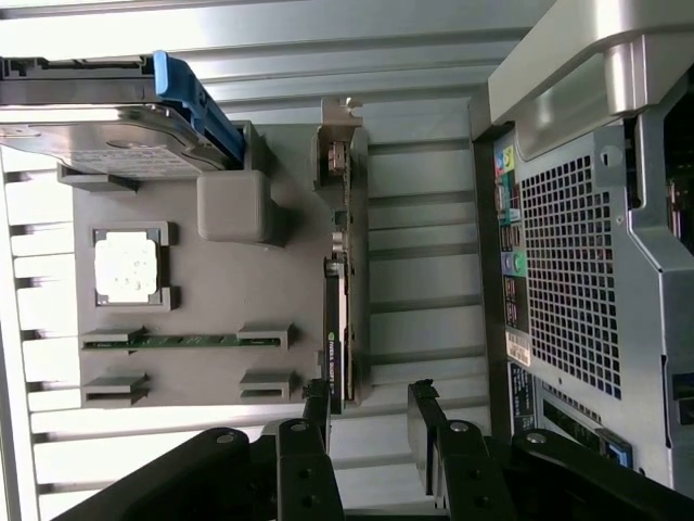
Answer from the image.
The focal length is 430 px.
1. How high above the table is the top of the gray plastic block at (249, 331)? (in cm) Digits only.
3.2
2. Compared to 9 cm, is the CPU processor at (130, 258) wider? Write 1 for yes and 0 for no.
0
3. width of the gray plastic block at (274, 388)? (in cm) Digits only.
2.2
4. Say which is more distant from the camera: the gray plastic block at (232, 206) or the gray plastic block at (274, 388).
gray plastic block at (274, 388)
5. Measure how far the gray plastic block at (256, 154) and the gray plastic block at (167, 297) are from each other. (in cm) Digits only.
12.0
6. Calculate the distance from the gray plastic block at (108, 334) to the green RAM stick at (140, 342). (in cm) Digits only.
2.1
